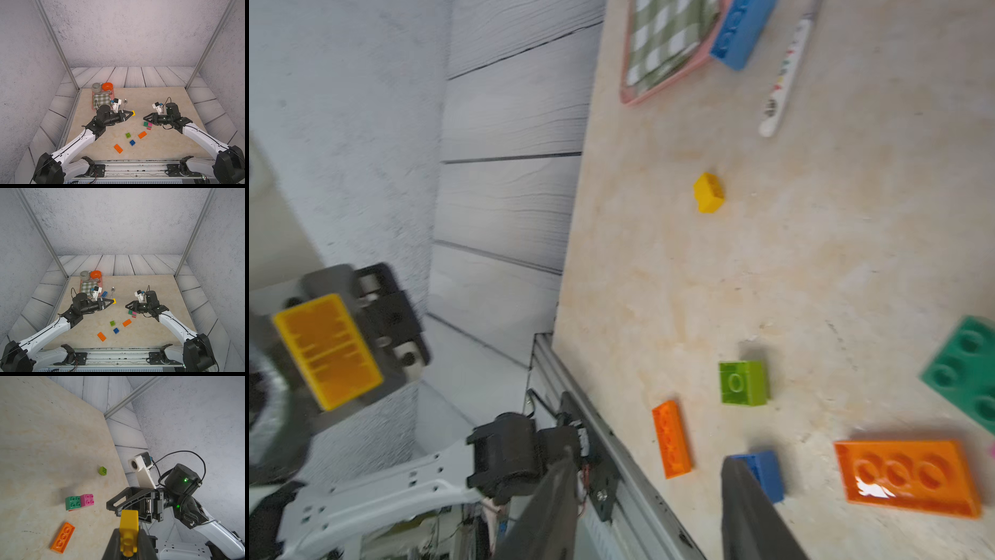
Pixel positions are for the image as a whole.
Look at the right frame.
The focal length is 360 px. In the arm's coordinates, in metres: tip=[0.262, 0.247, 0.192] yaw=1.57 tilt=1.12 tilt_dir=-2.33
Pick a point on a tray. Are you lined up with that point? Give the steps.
Tray: at (661, 86)
Spot straight below the gripper: (933, 409)
Offset right in the image ≈ -0.231 m
Offset up in the image ≈ 0.318 m
Image right, in the arm's axes = (cos(yaw), sin(yaw)) = (cos(1.57), sin(1.57)) = (0.001, 1.000)
Image up, in the arm's axes = (-sin(yaw), cos(yaw)) = (-1.000, 0.001)
Move = offset right · image right + offset up · image up = -0.231 · (0.001, 1.000) + 0.318 · (-1.000, 0.001) = (-0.318, -0.231) m
Target = tip + move = (0.262, 0.247) + (-0.318, -0.231) = (-0.056, 0.016) m
Length of the move = √((-0.318)² + (-0.231)²) = 0.393 m
Lined up (within 0.02 m)? 0.393 ≥ 0.02, so no
